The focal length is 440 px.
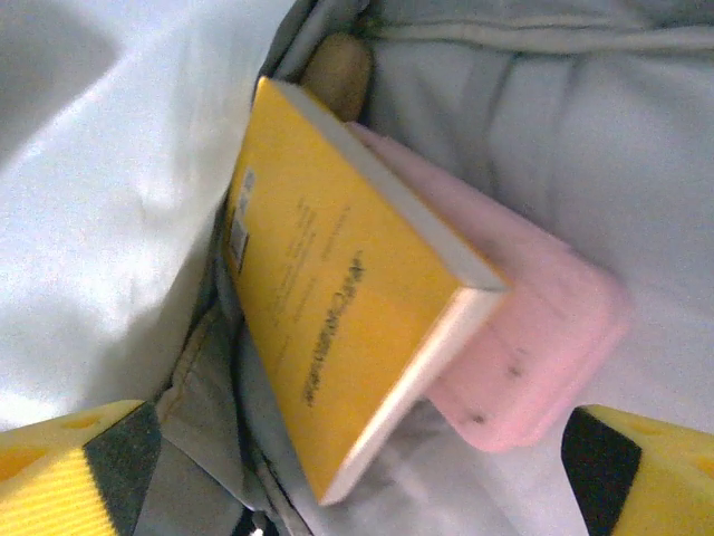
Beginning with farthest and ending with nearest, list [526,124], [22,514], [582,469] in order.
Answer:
1. [526,124]
2. [582,469]
3. [22,514]

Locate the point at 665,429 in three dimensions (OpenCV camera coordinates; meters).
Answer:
(0.056, 0.029, 0.078)

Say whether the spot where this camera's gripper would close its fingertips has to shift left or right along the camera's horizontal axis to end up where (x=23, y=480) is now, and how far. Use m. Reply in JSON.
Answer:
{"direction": "left", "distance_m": 0.048}

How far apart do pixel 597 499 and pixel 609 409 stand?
17 mm

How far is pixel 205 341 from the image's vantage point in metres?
0.29

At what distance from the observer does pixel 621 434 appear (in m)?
0.07

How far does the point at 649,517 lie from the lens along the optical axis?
0.224 ft

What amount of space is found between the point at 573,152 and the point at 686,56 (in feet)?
0.14

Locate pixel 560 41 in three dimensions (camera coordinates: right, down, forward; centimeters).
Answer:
(8.1, -8.8, 17.0)

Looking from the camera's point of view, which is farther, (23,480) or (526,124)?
(526,124)

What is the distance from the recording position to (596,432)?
8.2cm

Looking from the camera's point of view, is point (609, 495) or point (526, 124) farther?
point (526, 124)

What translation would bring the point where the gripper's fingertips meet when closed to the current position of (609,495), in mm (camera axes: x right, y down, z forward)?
(45, 7, -16)

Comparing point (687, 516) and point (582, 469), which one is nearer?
point (687, 516)

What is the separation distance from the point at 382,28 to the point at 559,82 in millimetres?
111

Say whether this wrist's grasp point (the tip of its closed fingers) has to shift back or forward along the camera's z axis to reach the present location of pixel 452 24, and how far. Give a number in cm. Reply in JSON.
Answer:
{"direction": "forward", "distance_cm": 10.9}

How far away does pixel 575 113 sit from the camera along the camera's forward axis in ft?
0.54

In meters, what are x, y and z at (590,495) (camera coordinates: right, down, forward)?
(0.046, 0.044, 0.084)

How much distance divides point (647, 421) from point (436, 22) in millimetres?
195

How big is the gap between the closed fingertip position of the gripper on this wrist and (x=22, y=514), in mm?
58

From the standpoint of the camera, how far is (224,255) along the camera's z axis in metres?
0.27

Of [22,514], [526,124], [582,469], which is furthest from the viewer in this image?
[526,124]

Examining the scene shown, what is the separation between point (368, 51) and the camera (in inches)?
9.59

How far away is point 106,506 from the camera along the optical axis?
7.7 centimetres

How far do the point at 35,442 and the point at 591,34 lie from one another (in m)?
0.20

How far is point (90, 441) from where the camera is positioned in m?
0.07
